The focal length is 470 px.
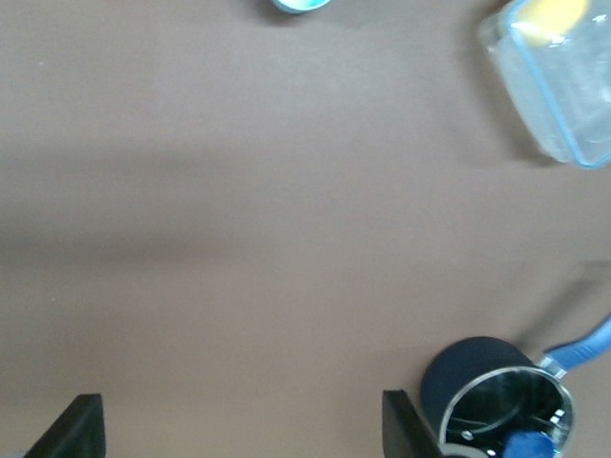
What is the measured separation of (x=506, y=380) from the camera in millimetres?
621

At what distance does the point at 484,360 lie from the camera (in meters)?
0.590

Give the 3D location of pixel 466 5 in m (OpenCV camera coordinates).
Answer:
(0.177, -0.248, 0.530)

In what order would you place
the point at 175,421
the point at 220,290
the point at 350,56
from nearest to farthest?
1. the point at 350,56
2. the point at 220,290
3. the point at 175,421

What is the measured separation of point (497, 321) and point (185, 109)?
48.3cm

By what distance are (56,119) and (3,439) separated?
16.86 inches

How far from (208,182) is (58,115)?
0.590 ft

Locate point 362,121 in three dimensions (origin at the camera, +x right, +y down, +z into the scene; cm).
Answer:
(6.5, -12.4, 54.9)

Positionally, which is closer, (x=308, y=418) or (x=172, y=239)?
(x=172, y=239)

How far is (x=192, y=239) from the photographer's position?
56.0cm

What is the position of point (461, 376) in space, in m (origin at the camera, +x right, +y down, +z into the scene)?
(0.189, 0.180, 0.588)

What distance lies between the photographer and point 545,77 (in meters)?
0.507

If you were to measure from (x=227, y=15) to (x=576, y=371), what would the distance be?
65.3 centimetres

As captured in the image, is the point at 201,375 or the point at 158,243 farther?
the point at 201,375

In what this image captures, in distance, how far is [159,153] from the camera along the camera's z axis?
52.8cm

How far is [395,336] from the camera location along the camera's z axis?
629 mm

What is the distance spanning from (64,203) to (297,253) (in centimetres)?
28.0

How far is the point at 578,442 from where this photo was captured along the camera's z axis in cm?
71.2

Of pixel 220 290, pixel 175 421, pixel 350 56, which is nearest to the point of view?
pixel 350 56

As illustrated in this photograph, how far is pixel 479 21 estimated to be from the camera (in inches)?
21.12

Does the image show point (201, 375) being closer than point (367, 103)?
No

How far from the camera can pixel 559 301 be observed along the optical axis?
64.6 cm

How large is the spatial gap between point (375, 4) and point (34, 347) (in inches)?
22.61
